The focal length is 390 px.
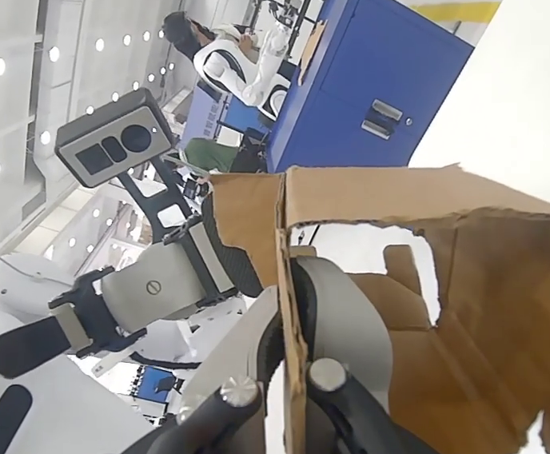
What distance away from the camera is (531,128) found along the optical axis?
0.48 m

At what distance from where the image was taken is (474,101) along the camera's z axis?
611 millimetres

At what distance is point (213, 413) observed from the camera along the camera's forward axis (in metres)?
0.07

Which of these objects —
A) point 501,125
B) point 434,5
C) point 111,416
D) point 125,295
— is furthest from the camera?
point 434,5

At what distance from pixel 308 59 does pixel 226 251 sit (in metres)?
1.44

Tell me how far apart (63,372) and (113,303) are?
0.575 ft

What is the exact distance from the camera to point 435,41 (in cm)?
125.4

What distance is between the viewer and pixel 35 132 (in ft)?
18.53

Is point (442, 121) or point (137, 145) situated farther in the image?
point (442, 121)

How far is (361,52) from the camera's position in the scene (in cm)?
126.1

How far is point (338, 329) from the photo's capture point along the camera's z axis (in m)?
0.10

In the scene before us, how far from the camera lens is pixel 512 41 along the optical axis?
23.17 inches

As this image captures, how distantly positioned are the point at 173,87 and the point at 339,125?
600.5 centimetres

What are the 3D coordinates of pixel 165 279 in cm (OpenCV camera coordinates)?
(-6.1, 3.1, 22.2)

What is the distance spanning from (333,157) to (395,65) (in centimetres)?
33.2

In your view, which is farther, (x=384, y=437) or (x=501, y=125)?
(x=501, y=125)

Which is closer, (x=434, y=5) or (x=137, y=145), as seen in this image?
(x=137, y=145)

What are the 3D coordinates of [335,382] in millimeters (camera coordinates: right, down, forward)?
(15, 35, 82)

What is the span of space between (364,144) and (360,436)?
1.38 metres

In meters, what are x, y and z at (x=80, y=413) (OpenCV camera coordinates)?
(-0.167, 0.161, 0.308)

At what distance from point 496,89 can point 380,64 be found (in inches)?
30.17

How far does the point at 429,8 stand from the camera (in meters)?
2.81

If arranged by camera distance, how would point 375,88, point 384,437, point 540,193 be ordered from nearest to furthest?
point 384,437 < point 540,193 < point 375,88
